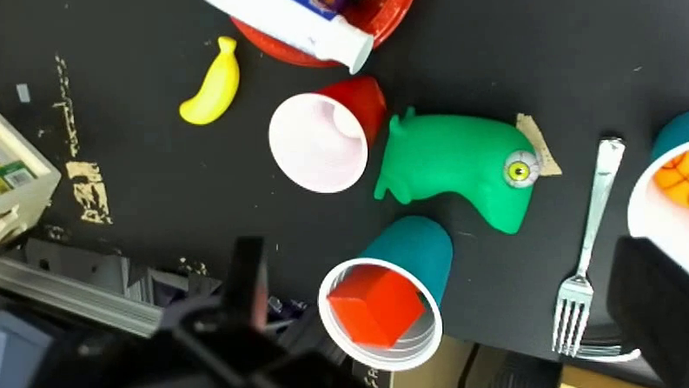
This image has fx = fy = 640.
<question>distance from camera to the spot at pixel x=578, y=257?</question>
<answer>About 54.0 centimeters.</answer>
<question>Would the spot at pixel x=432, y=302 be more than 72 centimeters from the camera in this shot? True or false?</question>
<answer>False.</answer>
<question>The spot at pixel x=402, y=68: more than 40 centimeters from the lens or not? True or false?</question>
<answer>True.</answer>
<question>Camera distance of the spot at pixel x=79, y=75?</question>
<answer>About 65.3 centimeters.</answer>
